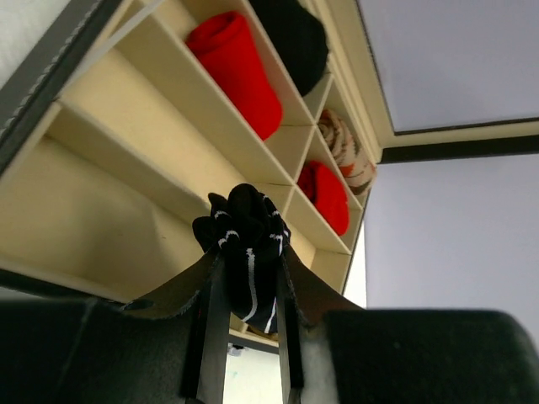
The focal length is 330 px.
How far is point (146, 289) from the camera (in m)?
0.20
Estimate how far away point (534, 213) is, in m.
0.41
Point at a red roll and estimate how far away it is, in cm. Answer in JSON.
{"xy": [221, 42], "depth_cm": 18.2}
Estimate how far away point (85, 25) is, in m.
0.12
